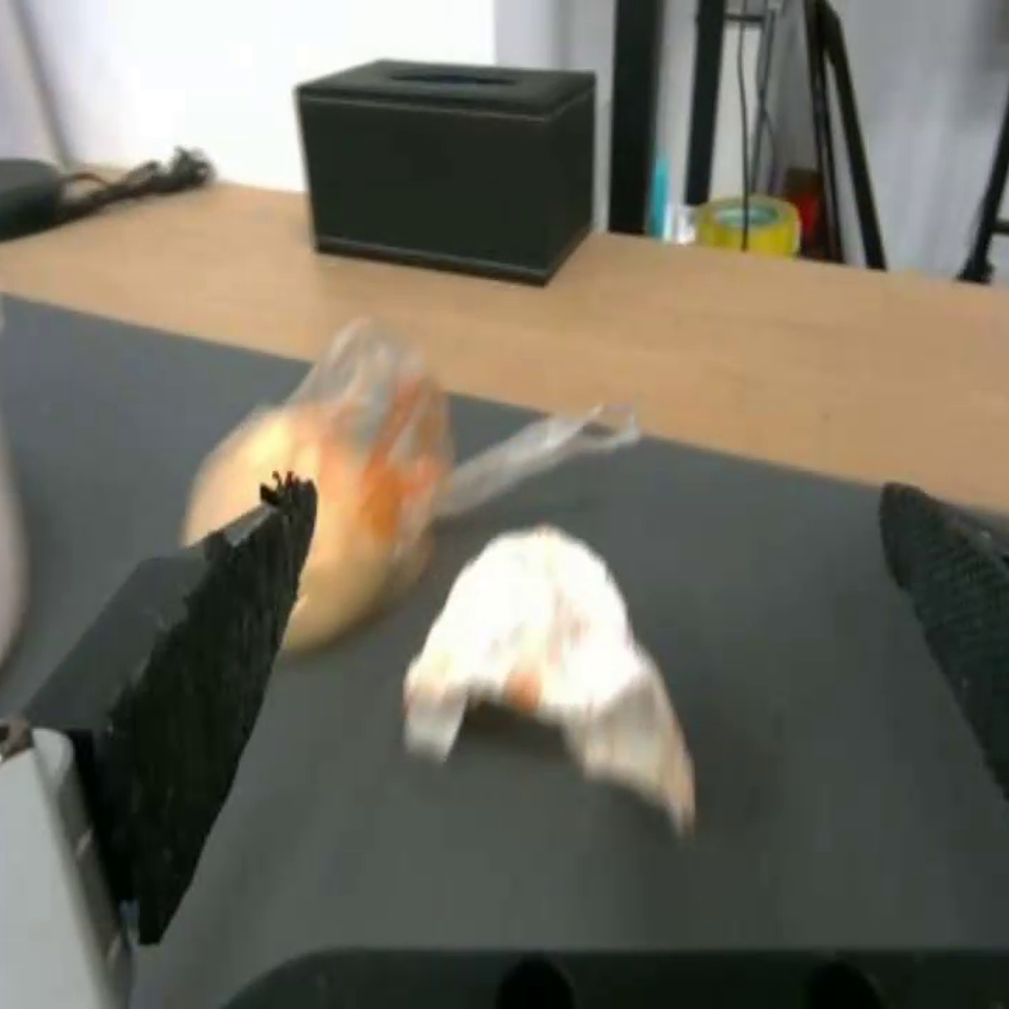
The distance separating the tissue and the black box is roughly 35.9 cm.
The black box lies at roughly 48.1 cm from the camera.
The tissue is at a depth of 19.8 cm.
